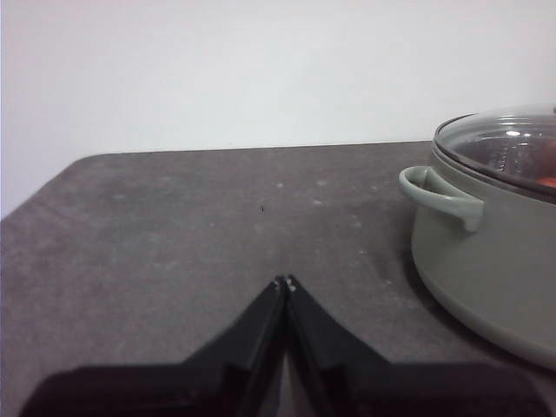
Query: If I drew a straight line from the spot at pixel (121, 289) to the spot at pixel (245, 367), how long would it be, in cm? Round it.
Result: 34 cm
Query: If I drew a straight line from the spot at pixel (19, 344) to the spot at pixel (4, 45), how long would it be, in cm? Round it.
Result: 59 cm
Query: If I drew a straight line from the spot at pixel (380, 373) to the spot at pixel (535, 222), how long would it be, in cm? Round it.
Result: 23 cm
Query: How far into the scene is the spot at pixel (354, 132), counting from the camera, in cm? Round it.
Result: 80 cm
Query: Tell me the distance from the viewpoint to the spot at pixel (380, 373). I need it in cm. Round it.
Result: 6 cm
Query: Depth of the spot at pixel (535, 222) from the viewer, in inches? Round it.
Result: 9 in
